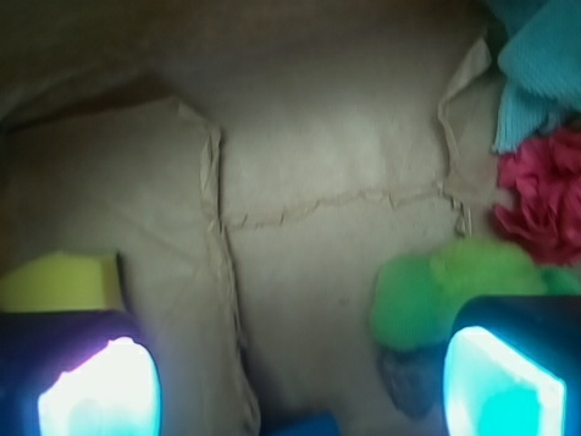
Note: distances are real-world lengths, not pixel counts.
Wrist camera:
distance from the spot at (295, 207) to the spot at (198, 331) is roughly 7.0 centimetres
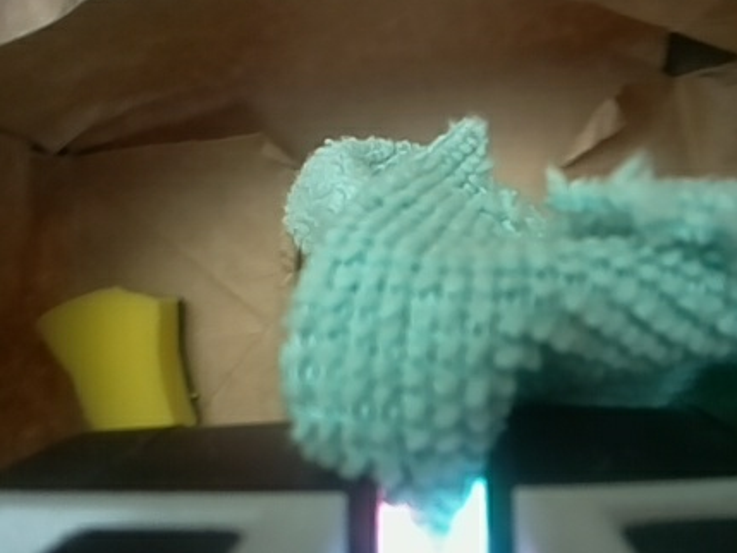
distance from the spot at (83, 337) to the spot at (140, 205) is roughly 5.9 centimetres
